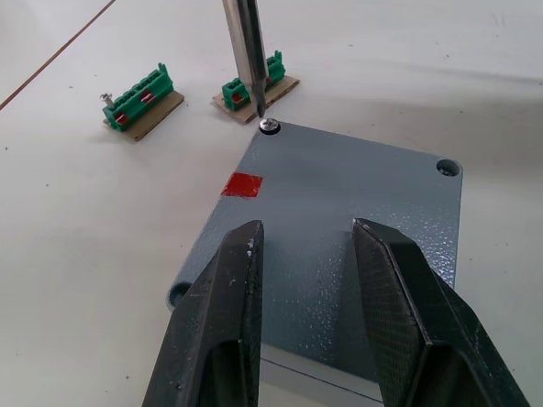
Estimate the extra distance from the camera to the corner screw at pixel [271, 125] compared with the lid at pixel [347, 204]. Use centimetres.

2.3 centimeters

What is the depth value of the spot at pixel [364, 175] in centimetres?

11.5 centimeters

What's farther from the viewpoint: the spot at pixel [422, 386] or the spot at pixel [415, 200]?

the spot at pixel [415, 200]

